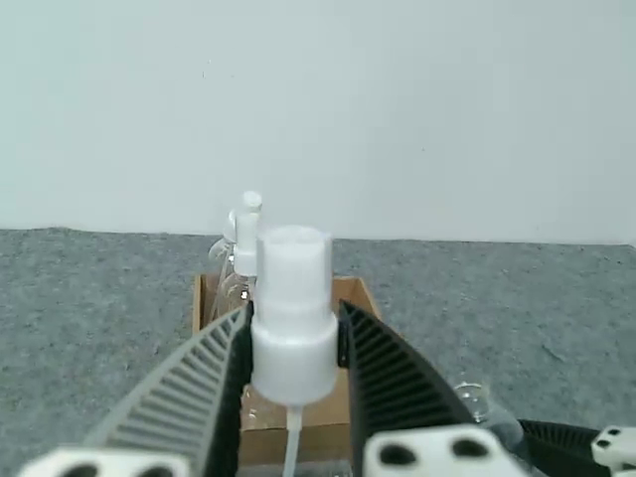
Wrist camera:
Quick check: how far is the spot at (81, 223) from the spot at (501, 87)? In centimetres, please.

The vector from the spot at (81, 223) to the spot at (501, 87) has a length of 51 centimetres.

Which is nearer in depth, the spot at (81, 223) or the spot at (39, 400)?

In the comparison between the spot at (81, 223) and the spot at (39, 400), the closer to the camera is the spot at (39, 400).

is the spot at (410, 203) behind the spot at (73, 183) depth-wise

Yes

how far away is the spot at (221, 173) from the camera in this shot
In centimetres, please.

From the lens, the spot at (221, 173) is about 52 centimetres away.

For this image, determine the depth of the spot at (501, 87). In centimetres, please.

In camera coordinates, the spot at (501, 87) has a depth of 53 centimetres.

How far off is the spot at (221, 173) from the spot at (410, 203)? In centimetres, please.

The spot at (410, 203) and the spot at (221, 173) are 25 centimetres apart.

